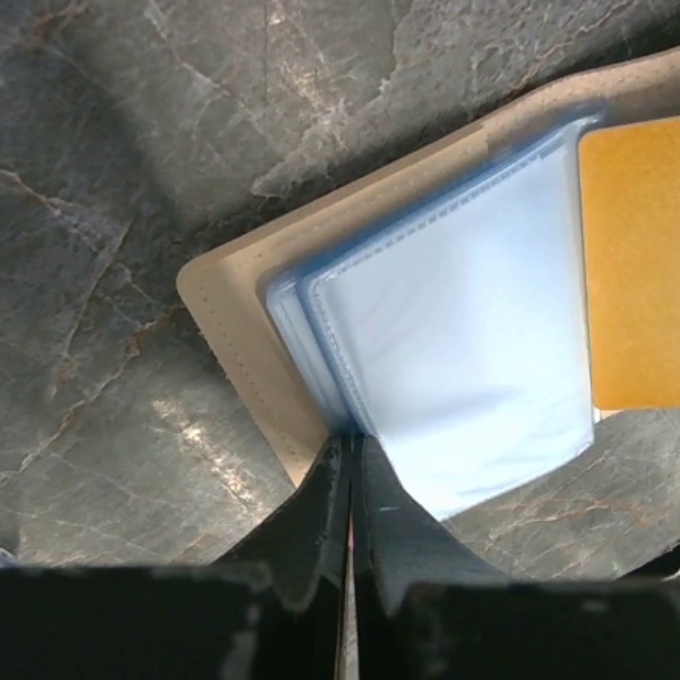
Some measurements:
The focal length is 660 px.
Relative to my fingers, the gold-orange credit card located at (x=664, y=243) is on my right.
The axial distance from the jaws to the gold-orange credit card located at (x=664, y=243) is 2.3cm.
